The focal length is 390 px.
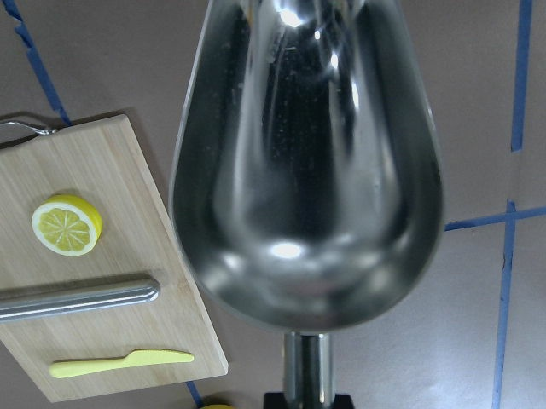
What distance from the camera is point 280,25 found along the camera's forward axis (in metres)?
0.167

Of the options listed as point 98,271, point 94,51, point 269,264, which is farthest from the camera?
point 98,271

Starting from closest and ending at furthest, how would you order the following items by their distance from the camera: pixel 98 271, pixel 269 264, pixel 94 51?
1. pixel 269 264
2. pixel 94 51
3. pixel 98 271

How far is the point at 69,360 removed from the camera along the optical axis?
1.539ft

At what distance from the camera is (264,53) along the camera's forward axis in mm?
162

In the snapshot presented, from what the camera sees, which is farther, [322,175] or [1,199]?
[1,199]

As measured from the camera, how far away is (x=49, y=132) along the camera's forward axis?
341 millimetres

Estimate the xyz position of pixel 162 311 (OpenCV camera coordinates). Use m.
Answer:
(-0.123, 0.120, 0.435)

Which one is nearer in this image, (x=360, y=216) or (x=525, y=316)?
(x=360, y=216)

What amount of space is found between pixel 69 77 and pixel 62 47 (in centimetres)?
2.4

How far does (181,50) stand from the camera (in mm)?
323

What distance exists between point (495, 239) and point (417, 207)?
30.8 cm

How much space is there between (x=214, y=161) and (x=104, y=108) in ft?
0.788

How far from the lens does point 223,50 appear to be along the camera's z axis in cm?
15.9

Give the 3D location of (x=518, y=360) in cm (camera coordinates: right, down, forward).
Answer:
(31.0, 20.1, 49.9)

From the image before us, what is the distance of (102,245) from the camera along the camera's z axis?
1.292 ft

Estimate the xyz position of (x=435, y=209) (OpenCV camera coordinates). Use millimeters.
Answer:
(69, 3, 168)

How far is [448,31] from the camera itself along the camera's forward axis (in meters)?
0.316

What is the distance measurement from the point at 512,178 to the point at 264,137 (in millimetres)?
322

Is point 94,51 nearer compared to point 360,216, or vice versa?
point 360,216

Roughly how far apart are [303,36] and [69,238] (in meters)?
0.307

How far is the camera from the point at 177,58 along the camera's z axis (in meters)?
0.325

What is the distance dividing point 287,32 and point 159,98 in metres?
0.203
